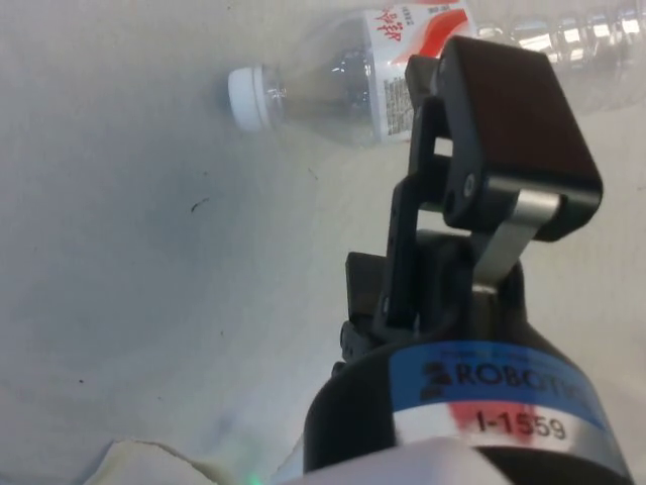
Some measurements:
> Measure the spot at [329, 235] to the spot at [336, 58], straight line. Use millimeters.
152 millimeters
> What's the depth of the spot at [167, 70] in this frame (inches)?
13.6 inches
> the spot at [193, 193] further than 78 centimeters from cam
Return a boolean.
false
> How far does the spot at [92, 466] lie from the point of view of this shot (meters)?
0.600 meters
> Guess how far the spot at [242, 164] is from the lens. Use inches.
15.3 inches
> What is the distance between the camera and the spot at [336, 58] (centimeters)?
30.5 centimeters
